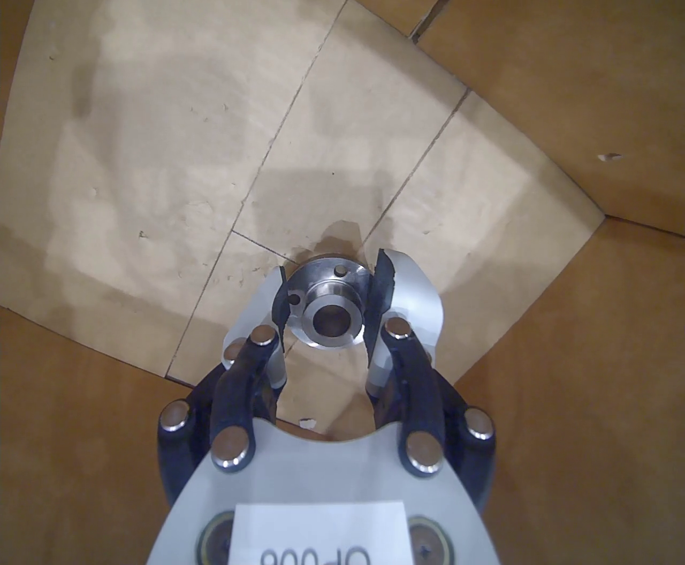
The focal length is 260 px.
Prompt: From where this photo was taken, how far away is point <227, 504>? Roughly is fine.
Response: 49 mm

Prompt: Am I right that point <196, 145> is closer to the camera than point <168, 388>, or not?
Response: yes

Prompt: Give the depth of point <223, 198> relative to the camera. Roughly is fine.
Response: 120 mm

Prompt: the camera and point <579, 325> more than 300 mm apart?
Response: no

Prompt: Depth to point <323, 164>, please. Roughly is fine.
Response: 116 mm

